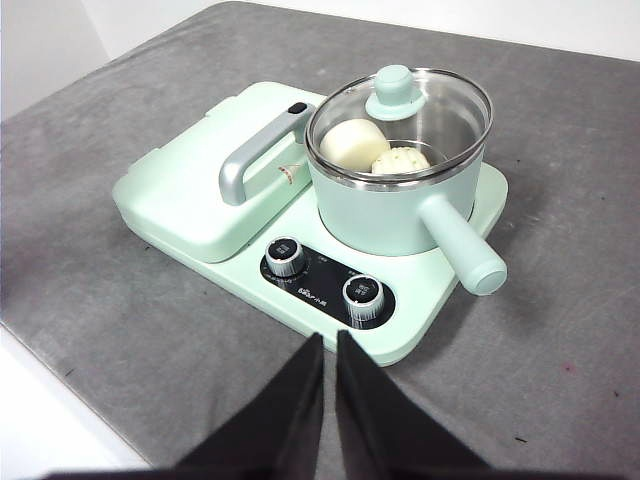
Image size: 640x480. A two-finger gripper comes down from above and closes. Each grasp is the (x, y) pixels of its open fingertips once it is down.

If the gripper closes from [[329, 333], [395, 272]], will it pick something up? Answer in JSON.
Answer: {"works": false, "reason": "blocked"}

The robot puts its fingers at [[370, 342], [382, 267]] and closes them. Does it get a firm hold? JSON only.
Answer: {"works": false, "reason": "blocked"}

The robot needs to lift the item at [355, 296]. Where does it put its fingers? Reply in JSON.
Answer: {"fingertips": [[332, 303], [397, 298]]}

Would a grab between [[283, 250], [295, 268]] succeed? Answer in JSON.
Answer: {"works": false, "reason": "too_narrow"}

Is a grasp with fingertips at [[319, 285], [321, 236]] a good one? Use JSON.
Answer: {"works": false, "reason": "misses"}

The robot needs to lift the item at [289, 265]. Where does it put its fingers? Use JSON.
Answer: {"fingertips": [[269, 233], [292, 296]]}

